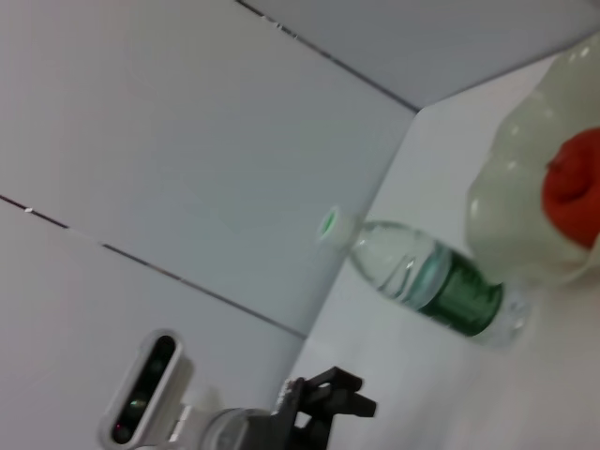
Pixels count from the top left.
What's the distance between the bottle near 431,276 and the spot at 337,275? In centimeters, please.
45.7 cm
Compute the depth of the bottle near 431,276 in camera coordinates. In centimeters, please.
43.1 cm
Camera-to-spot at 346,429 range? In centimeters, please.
63.0 cm
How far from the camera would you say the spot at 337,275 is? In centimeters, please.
88.4 cm
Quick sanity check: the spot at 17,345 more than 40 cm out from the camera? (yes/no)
yes
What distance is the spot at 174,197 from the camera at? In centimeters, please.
83.0 cm
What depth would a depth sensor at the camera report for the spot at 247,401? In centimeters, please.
88.0 cm
